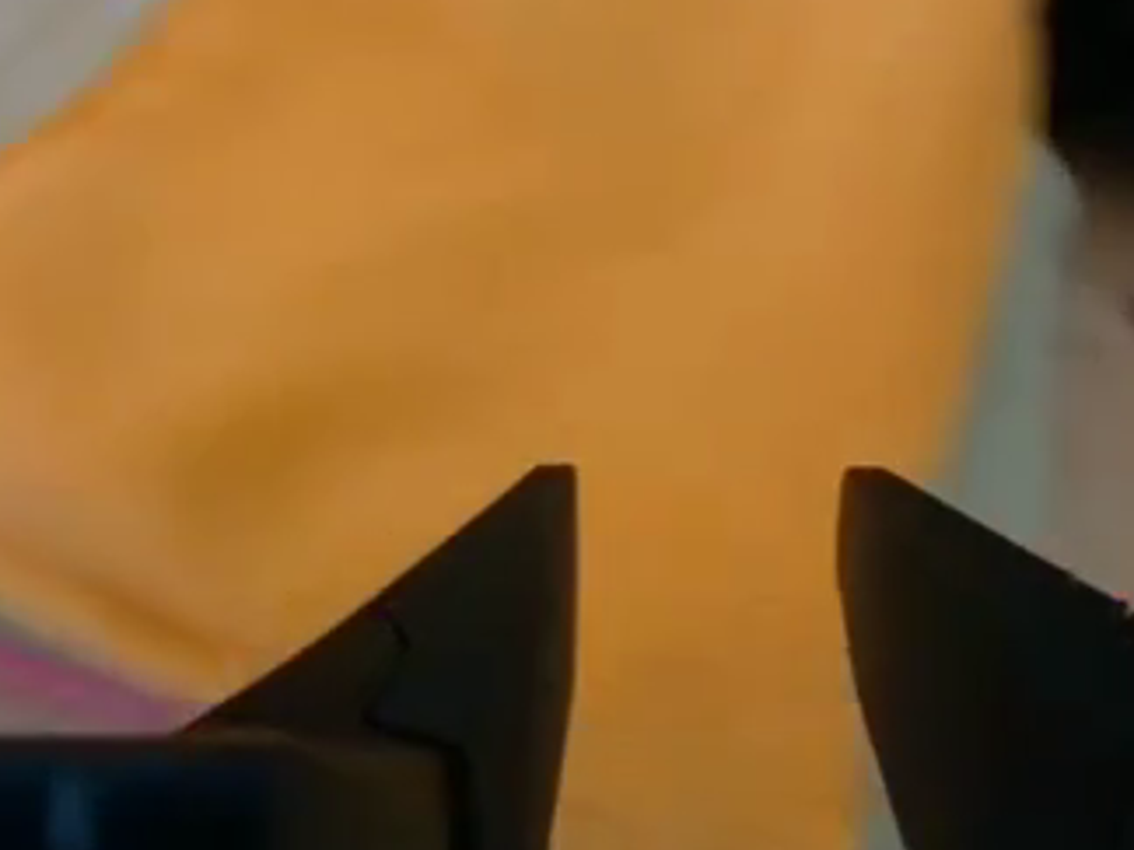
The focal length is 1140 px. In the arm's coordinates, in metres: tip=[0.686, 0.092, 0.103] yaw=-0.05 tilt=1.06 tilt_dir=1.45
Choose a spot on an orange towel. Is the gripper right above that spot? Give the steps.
Orange towel: pixel (477, 222)
Going straight down, the gripper lands at: (655, 730)
Gap right in the picture ≈ -0.030 m
Gap up in the picture ≈ 0.079 m
Picture right, in the arm's axes = (cos(yaw), sin(yaw)) = (cos(-0.05), sin(-0.05)) = (0.999, -0.050)
Picture up, in the arm's axes = (-sin(yaw), cos(yaw)) = (0.050, 0.999)
Move = gap right × picture right + gap up × picture up = -0.030 × (0.999, -0.050) + 0.079 × (0.050, 0.999) = (-0.026, 0.080) m
New position = tip + move = (0.686, 0.092) + (-0.026, 0.080) = (0.660, 0.172) m
Distance to move = √((-0.026)² + 0.080²) = 0.084 m
Lined up (within 0.02 m)? 0.084 ≥ 0.02, so no
